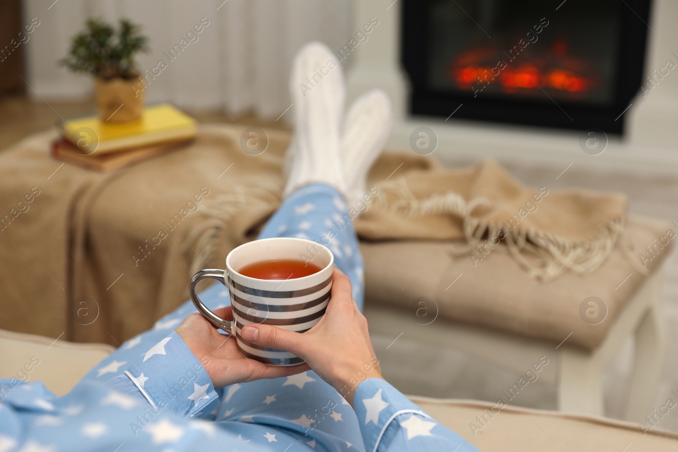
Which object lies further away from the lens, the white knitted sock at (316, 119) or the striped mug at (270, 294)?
white knitted sock
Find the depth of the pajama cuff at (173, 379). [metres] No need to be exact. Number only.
0.90
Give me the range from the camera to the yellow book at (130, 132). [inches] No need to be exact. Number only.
59
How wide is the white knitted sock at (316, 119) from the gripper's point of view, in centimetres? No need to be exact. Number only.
7
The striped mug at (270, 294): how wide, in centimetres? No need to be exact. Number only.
13
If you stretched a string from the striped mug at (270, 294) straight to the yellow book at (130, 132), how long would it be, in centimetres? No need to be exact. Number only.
70
